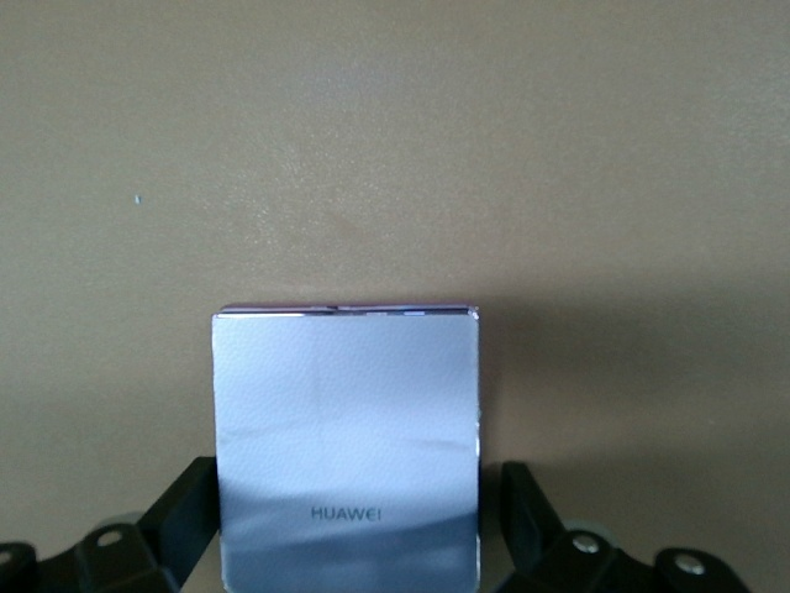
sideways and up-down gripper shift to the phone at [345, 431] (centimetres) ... left 0 / up 3
